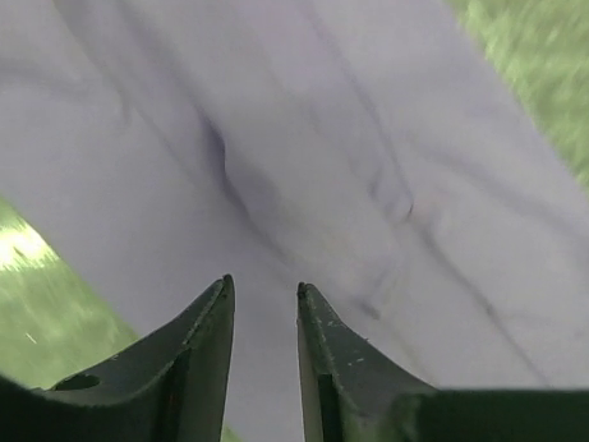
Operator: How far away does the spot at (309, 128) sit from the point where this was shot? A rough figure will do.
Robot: 0.27 metres.
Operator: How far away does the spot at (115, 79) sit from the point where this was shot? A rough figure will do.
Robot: 0.24 metres.
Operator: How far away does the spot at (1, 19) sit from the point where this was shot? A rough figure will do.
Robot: 0.23 metres.
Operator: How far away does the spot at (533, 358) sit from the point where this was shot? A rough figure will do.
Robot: 0.32 metres.
